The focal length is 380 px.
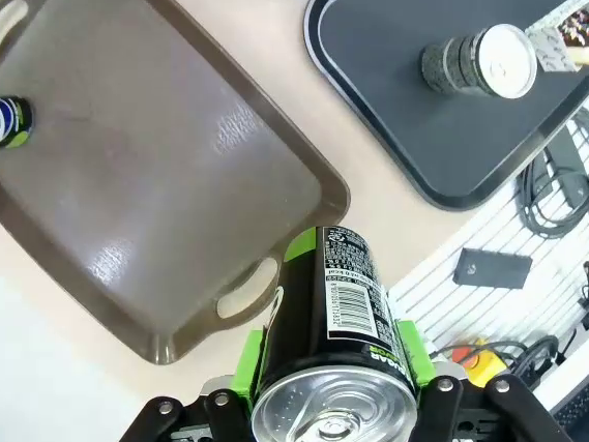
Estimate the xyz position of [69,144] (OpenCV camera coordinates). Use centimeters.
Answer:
(-21.9, -7.6, 31.7)

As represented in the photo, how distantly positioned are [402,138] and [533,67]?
5.79 inches

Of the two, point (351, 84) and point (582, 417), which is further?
point (582, 417)

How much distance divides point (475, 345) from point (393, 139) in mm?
464

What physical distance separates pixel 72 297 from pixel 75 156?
0.146 m

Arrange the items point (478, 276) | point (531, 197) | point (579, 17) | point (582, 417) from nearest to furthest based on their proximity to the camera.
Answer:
point (579, 17) < point (531, 197) < point (478, 276) < point (582, 417)

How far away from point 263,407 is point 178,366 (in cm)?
36.0

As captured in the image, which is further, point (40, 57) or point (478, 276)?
point (478, 276)

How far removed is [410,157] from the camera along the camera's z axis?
1.146 ft

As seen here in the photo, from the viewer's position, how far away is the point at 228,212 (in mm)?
352

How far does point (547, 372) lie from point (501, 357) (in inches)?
6.17

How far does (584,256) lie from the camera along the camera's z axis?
0.596 metres

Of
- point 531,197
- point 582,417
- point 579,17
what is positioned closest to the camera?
point 579,17

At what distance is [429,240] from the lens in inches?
15.06

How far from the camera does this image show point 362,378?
97 mm

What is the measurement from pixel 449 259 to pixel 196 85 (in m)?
0.454

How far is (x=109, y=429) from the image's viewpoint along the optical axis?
0.456 meters

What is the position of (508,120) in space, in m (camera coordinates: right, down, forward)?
(0.226, -0.108, 0.344)

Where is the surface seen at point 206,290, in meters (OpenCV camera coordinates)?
(-0.091, 0.071, 0.378)

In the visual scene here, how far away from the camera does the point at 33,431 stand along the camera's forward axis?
46.0 centimetres

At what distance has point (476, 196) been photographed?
0.363 m

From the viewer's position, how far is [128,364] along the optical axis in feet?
1.352

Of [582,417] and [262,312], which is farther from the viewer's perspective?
[582,417]
